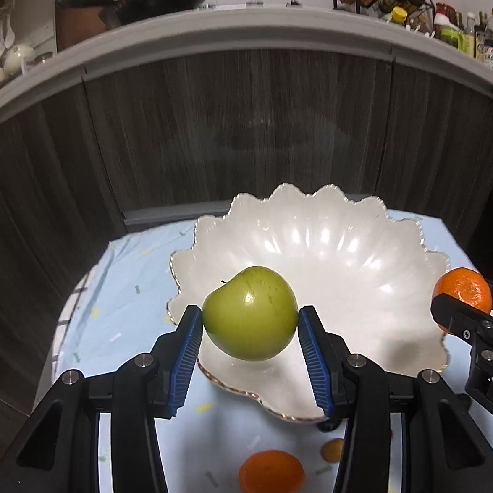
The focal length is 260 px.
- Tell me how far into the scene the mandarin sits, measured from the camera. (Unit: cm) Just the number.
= 11
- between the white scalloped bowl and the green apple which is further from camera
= white scalloped bowl
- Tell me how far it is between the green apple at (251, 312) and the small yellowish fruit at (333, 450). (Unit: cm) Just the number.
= 15
